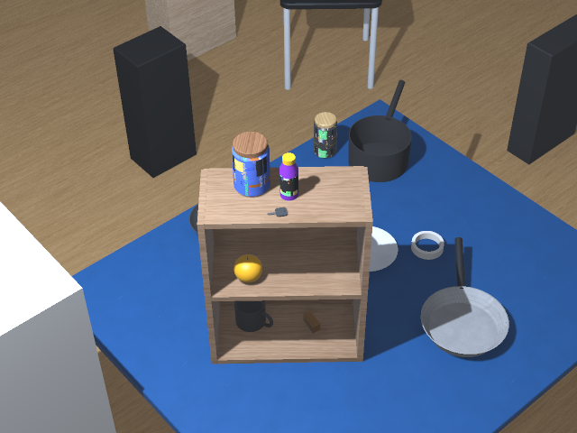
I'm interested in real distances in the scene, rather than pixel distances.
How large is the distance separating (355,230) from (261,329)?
40.0 centimetres

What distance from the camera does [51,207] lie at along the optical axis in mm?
4042

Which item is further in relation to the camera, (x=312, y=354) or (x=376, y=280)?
(x=376, y=280)

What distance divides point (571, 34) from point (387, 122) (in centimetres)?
109.0

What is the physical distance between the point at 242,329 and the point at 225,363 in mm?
111

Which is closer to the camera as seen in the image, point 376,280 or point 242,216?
point 242,216

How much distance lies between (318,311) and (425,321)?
296mm

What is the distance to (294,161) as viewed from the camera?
2300 millimetres

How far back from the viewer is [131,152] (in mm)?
4207

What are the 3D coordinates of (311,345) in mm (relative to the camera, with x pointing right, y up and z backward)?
(62, -349, -2713)

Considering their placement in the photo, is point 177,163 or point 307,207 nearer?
point 307,207

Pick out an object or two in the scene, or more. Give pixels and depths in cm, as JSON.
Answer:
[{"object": "mug", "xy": [251, 316], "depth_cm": 270.0}]

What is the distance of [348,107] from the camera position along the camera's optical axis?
4483 millimetres

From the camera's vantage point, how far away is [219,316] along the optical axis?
278.8 cm

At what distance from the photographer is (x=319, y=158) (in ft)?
10.761

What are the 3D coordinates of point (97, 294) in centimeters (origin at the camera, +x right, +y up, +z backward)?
(-54.8, -22.4, -287.0)

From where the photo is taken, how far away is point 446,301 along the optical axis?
9.262 feet

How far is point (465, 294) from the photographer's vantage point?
111.10 inches
